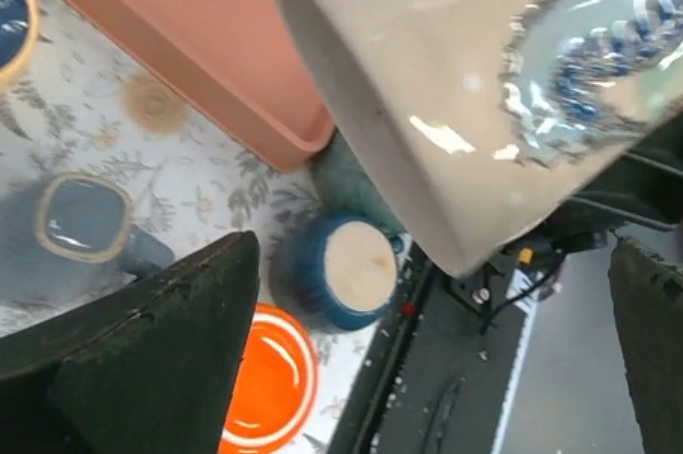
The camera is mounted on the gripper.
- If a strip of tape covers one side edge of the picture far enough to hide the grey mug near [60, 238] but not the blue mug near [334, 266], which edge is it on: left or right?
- left
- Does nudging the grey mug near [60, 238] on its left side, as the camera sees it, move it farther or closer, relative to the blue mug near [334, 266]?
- closer
